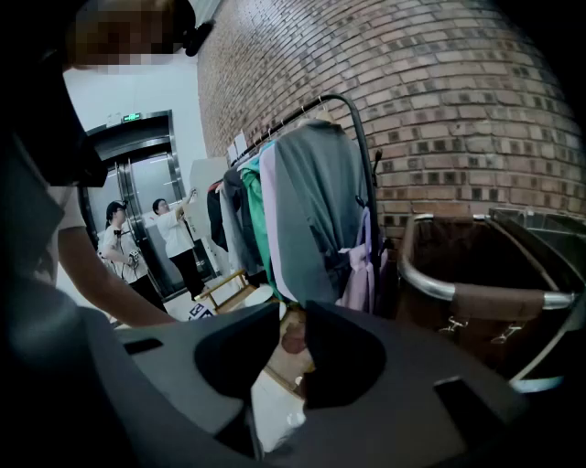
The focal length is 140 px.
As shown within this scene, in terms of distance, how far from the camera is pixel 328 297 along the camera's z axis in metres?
0.393

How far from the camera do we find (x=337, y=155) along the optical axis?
0.407 metres

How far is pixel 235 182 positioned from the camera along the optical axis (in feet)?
1.911

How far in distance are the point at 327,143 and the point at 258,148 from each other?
1.554 ft

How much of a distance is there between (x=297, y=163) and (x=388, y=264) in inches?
23.29

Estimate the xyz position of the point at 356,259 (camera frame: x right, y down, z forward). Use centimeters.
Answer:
(18.9, 8.3, 39.1)

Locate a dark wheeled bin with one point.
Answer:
(476, 274)

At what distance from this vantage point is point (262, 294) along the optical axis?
74.8 centimetres

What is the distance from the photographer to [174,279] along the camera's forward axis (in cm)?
204.6

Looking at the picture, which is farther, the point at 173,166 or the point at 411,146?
the point at 173,166

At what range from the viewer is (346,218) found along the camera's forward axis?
445mm

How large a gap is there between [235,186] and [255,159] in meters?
0.180

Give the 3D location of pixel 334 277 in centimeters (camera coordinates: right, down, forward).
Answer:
(15.8, 17.8, 51.2)

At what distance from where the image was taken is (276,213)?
351mm

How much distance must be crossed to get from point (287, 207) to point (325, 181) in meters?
0.144

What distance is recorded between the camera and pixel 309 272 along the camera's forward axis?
0.374 metres

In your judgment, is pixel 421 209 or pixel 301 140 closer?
pixel 301 140

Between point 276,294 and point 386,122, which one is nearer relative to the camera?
point 386,122
